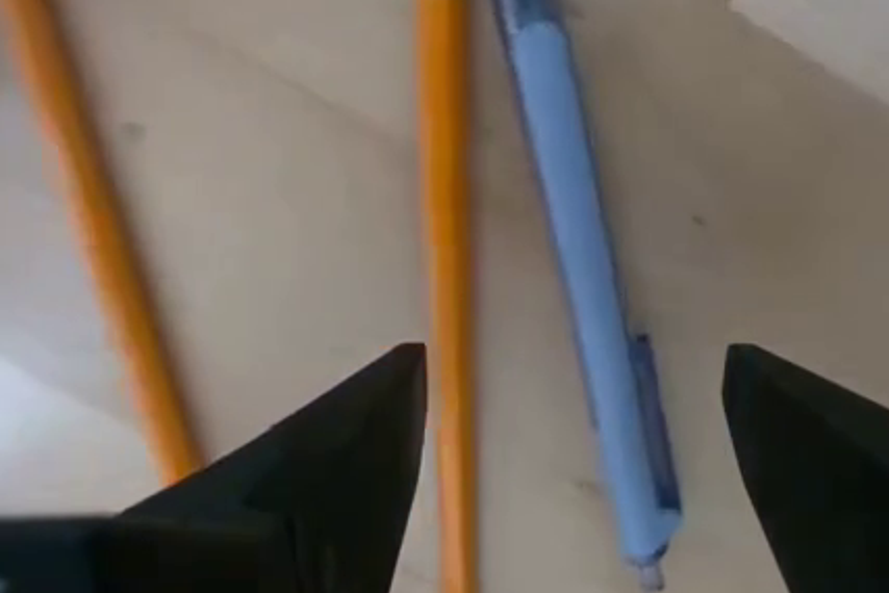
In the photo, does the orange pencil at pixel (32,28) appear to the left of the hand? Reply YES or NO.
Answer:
YES
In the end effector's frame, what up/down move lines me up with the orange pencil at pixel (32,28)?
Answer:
Up 52 mm
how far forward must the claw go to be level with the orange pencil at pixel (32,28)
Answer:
Approx. 33 mm
